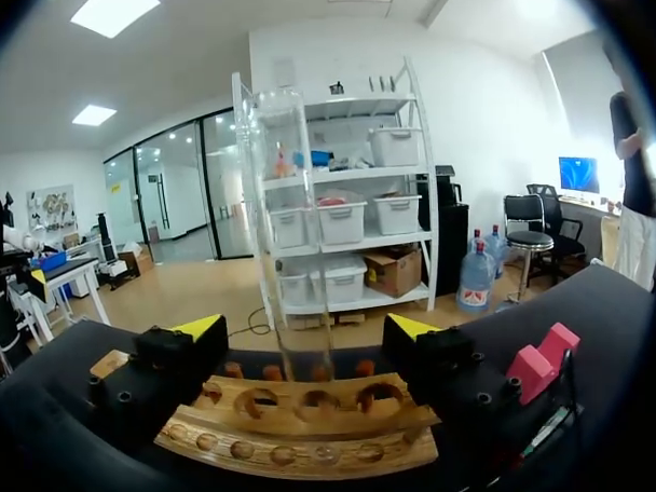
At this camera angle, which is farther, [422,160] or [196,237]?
[196,237]

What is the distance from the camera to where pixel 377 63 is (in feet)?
4.668

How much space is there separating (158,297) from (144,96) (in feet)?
9.881

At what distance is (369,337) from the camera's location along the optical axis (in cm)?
134.9

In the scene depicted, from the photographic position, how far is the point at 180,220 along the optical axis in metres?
3.418

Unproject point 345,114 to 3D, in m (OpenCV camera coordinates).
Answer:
(0.149, -0.988, 1.521)

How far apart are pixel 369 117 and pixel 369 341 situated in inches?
64.60

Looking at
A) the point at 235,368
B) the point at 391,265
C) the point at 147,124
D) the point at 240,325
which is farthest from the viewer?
the point at 147,124

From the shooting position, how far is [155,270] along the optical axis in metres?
2.963

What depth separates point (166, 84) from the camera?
6.484ft

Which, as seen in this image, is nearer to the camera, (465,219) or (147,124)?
(465,219)

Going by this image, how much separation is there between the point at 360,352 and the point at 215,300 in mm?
2174

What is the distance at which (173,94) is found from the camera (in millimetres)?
2234

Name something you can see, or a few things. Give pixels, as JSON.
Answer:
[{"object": "light wooden rack", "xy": [305, 426]}, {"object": "clear glass test tube", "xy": [291, 224]}]

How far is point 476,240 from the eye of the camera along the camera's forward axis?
156.6 centimetres

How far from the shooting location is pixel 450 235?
1.510 meters

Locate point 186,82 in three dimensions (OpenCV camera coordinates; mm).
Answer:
(-1921, -2262, 2077)

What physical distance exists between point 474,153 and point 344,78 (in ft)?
4.216
